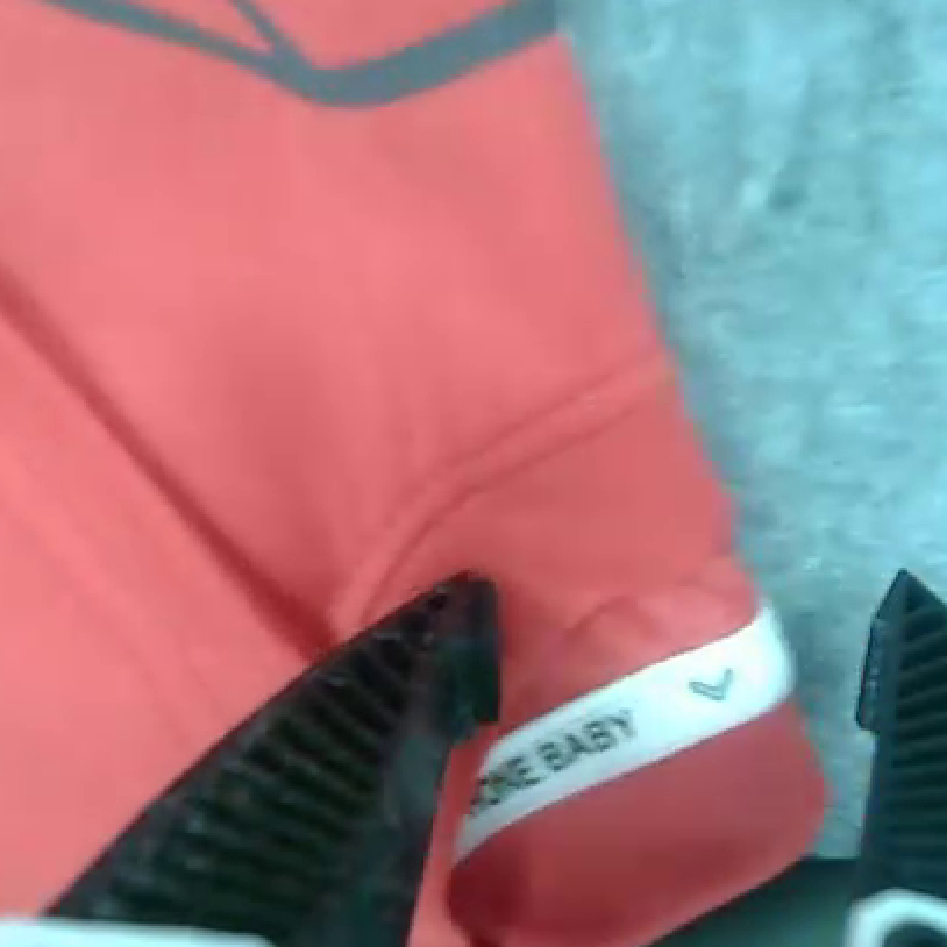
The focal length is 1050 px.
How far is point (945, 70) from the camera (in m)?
0.099
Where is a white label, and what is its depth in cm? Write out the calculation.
Position in the image: (680, 701)
Edge pixels: (471, 803), (786, 649)
Size in the image = sqrt((786 - 471)^2 + (803 - 649)^2) = 351 px
Actual size ≈ 4.4 cm
Distance from the camera = focal length * actual size / size in the image = 1050 * 4.4 / 351 = 13.2 cm
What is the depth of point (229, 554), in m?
0.127
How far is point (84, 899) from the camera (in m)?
0.082
